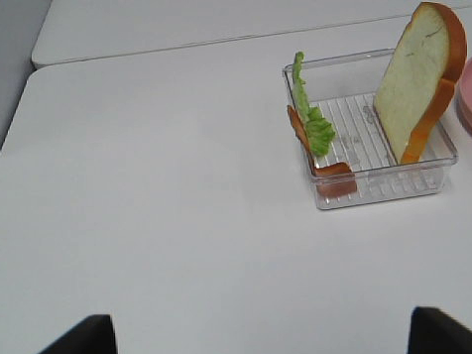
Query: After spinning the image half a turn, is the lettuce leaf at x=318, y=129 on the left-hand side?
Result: yes
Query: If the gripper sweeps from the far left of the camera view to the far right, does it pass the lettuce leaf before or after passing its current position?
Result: after
